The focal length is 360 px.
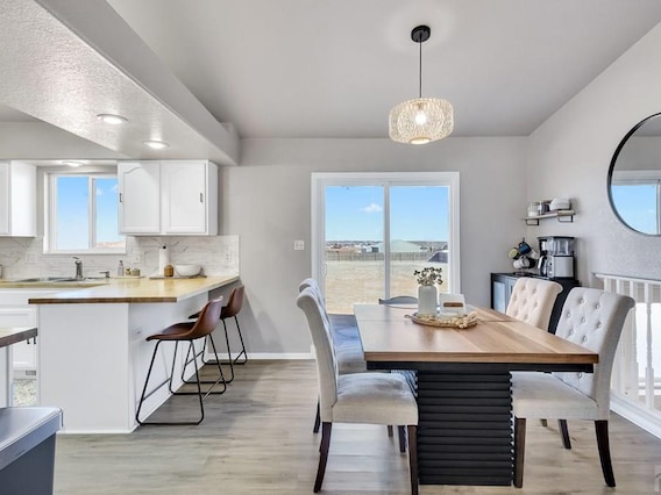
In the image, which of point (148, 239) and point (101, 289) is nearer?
point (101, 289)

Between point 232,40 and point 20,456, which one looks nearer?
point 20,456

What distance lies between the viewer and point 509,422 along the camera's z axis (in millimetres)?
1813

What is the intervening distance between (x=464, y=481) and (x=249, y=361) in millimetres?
2595

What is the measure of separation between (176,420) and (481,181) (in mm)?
3655

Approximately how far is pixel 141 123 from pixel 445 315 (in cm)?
243

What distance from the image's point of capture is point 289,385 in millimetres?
3224

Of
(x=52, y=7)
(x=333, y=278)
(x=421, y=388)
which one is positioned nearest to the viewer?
(x=52, y=7)

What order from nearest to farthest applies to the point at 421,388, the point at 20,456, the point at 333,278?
the point at 20,456
the point at 421,388
the point at 333,278

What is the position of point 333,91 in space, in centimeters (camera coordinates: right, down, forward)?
(3, -139, 324)

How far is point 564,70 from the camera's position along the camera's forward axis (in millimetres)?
2938

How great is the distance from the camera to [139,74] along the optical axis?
195 cm

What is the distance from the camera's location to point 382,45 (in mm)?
2702

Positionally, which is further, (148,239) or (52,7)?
(148,239)

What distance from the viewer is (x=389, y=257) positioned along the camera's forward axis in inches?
160

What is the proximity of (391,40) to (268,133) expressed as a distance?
169 cm

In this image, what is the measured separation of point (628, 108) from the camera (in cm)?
263

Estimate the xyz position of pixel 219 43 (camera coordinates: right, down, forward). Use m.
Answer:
(-0.82, -1.51, 2.68)

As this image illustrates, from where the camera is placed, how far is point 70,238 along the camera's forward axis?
158 inches

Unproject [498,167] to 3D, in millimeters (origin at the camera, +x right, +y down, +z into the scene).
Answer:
(1843, -873, 3996)

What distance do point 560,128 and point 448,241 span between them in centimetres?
148

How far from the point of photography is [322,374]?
5.85 ft

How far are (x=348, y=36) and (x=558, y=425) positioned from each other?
3077 millimetres
